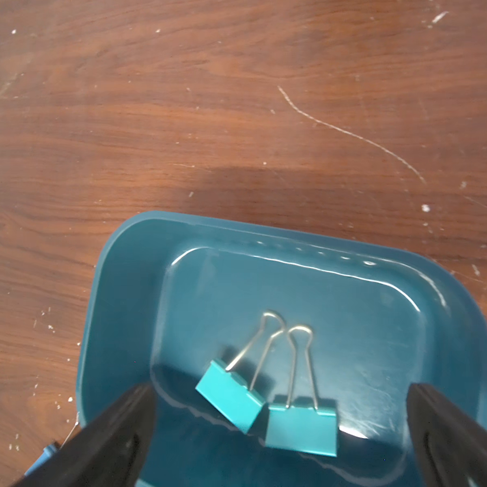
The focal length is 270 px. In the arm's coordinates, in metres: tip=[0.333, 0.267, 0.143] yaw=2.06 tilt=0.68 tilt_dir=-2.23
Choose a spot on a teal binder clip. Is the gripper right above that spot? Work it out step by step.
Teal binder clip: at (301, 427)
Where the gripper would land: (319, 341)
Gap right in the picture ≈ -0.013 m
Gap up in the picture ≈ -0.056 m
Picture right, in the arm's axes = (cos(yaw), sin(yaw)) = (cos(2.06), sin(2.06)) = (-0.470, 0.883)
Picture up, in the arm's axes = (-sin(yaw), cos(yaw)) = (-0.883, -0.470)
Move = gap right · picture right + gap up · picture up = -0.013 · (-0.470, 0.883) + (-0.056) · (-0.883, -0.470) = (0.056, 0.015) m
Target = tip + move = (0.333, 0.267) + (0.056, 0.015) = (0.389, 0.282) m
Length of the move = √(0.056² + 0.015²) = 0.058 m
Lined up (within 0.02 m)? 0.058 ≥ 0.02, so no
